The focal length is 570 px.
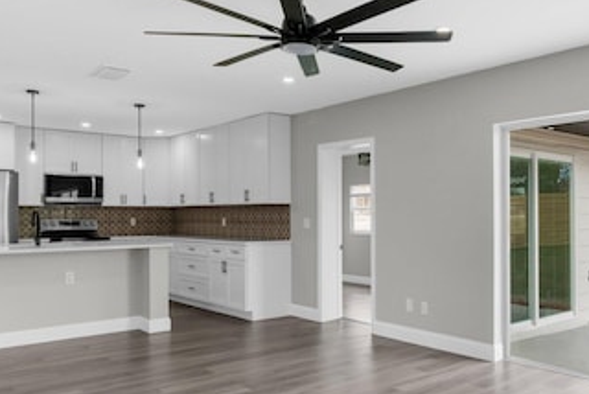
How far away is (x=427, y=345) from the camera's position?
5.32 metres

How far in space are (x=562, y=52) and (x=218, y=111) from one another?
164 inches

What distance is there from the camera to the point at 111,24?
13.5ft

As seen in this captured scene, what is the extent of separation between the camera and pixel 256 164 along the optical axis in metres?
7.35

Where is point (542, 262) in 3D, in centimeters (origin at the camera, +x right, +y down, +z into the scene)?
(237, 62, 510)

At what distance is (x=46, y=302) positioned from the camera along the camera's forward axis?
6.05m

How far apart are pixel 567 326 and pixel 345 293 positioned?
4.47 metres

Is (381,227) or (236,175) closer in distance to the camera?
(381,227)

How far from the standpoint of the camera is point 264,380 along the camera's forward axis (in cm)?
443

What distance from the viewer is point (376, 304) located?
5974mm

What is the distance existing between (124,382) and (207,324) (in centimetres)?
233

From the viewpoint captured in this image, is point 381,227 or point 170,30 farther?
point 381,227

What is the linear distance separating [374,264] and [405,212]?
73 cm

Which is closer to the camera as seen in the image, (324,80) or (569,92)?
(569,92)

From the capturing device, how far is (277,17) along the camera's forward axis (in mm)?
3874

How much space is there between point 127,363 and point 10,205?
3948 mm

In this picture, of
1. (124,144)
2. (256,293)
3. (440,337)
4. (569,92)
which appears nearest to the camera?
(569,92)

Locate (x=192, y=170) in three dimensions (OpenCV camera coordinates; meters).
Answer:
(-1.47, -0.38, 8.78)

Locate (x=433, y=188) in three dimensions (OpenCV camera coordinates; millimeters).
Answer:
(1352, -77, 5337)

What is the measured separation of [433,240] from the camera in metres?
5.32

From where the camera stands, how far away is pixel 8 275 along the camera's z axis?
19.2 ft

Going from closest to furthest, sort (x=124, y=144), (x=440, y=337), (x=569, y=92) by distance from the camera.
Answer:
(x=569, y=92)
(x=440, y=337)
(x=124, y=144)

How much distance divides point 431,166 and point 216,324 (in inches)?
127
